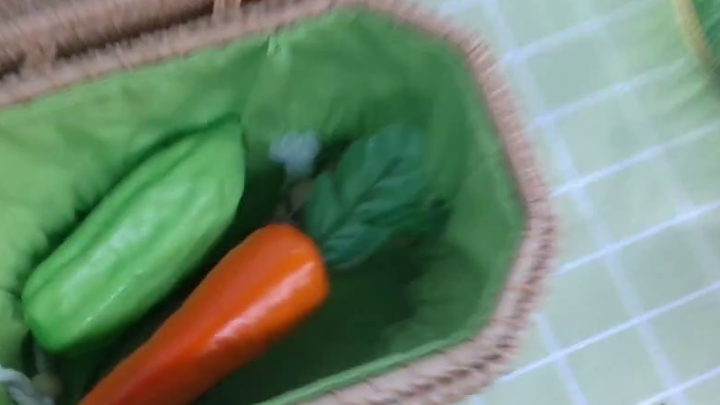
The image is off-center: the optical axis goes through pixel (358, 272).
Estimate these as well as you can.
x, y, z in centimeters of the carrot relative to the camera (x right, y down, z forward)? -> -6.9, 2.9, 33.2
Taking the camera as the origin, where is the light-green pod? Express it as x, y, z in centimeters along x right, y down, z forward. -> -9.6, -1.6, 35.0
